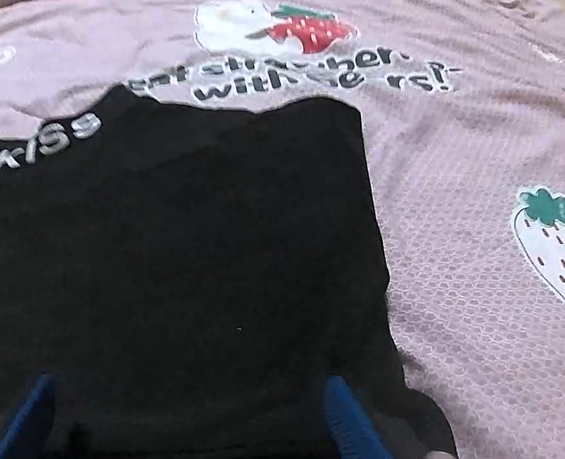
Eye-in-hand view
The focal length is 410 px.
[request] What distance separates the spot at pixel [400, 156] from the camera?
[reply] 0.212 meters.
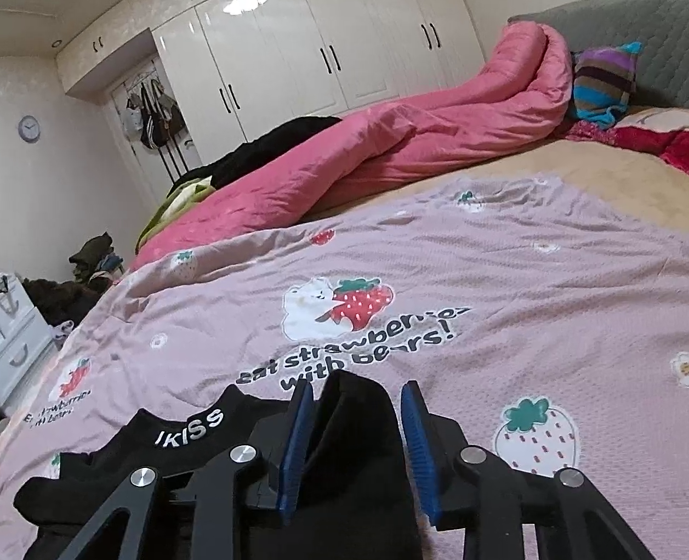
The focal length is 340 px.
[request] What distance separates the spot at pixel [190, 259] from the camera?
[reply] 0.636 meters.
